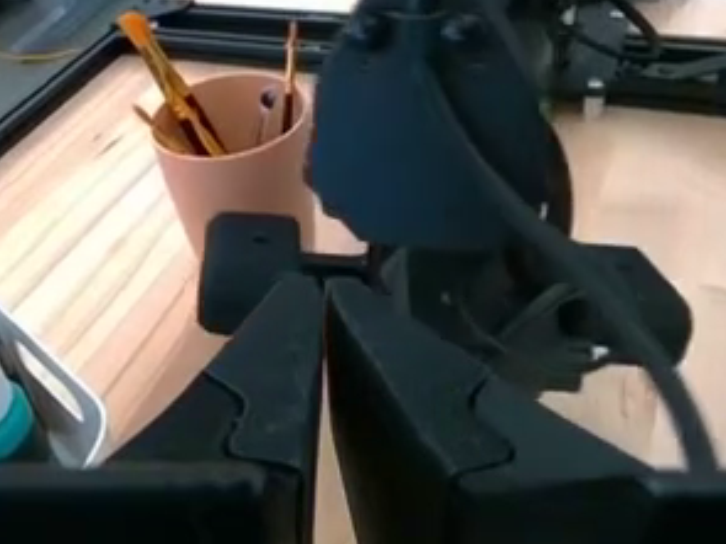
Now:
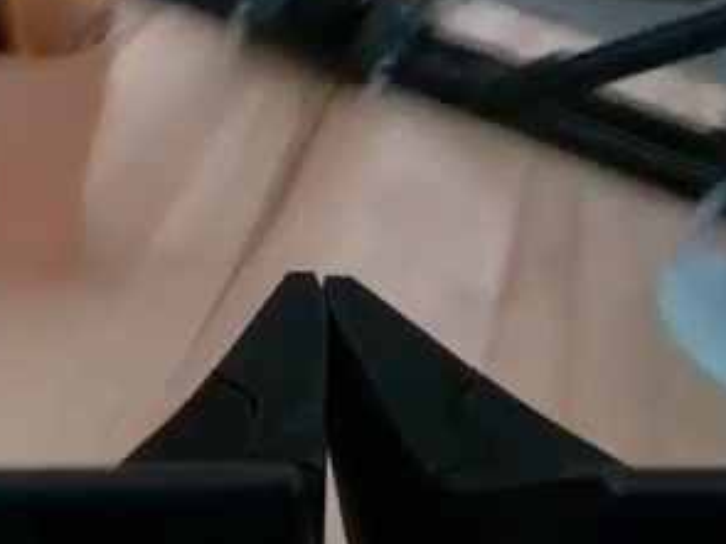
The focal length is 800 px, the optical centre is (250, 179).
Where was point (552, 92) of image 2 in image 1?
out of view
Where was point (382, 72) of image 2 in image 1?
[594, 96]
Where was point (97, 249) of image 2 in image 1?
hidden
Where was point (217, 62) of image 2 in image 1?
hidden
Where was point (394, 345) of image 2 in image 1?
on the gripper
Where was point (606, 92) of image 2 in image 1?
out of view
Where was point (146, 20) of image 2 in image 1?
hidden
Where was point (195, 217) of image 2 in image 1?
hidden
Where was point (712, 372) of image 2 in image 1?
out of view
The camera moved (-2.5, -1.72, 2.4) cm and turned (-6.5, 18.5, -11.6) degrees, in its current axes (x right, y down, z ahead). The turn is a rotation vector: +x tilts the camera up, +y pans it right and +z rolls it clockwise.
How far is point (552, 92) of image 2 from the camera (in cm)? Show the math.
Match in image 1: out of view, so can't triangulate
Depth ≈ 55.7 cm
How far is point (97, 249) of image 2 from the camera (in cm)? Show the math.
Match in image 1: hidden, so can't triangulate
Depth ≈ 41.3 cm
